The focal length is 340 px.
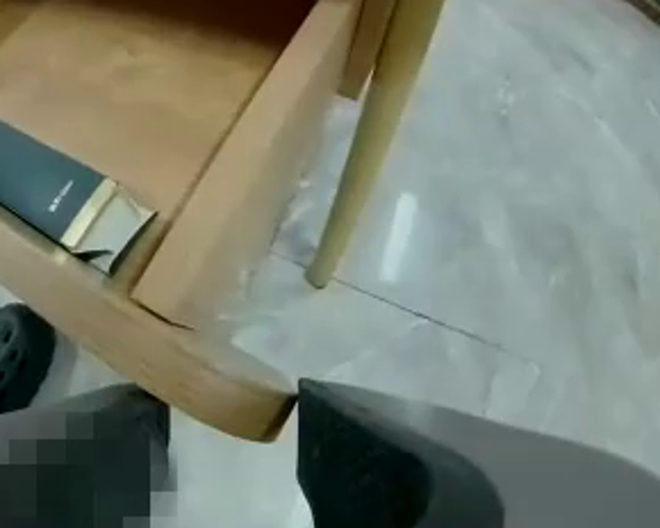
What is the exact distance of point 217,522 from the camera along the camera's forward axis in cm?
38.6

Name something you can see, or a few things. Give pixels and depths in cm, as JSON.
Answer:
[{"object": "table leg", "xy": [374, 121], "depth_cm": 26.9}]

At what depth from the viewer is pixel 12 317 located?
1.079 feet

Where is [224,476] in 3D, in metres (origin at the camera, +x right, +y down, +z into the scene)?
(-0.123, 0.283, 0.407)

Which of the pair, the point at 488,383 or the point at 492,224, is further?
the point at 492,224

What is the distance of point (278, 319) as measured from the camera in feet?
1.620

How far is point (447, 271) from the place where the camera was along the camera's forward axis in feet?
1.939

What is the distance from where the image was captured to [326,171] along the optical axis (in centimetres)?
60.0

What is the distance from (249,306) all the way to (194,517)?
0.298 meters

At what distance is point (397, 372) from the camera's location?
0.512 metres

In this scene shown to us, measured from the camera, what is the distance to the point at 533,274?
635mm

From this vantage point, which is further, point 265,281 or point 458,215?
point 458,215

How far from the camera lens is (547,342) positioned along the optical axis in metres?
0.592

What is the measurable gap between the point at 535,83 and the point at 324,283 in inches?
35.47

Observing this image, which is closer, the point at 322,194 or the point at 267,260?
the point at 267,260

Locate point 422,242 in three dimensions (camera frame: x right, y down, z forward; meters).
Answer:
(0.157, -0.035, 0.600)

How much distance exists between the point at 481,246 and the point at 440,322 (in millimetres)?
169

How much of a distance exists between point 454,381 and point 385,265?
0.674 ft
